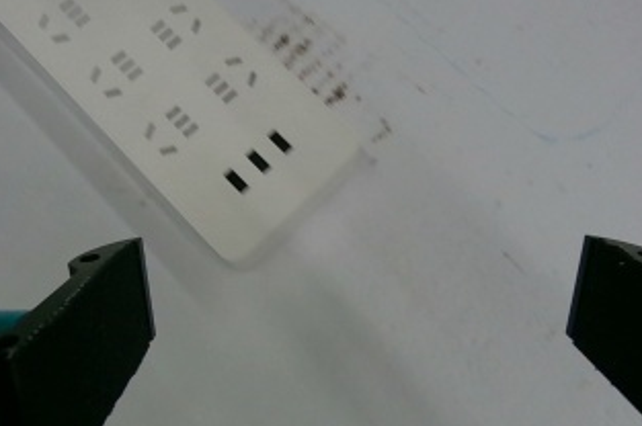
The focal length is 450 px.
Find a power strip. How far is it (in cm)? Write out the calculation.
Pixel: (241, 148)
Edges: (103, 129), (222, 10)
Apparent size = √((222 - 103)² + (129 - 10)²) = 168 px
Real size ≈ 8.5 cm
Depth = focal length × real size / apparent size = 450 × 8.5 / 168 = 22.8 cm
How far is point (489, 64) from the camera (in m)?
0.255
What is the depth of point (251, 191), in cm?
20.5
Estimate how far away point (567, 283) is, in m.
0.227
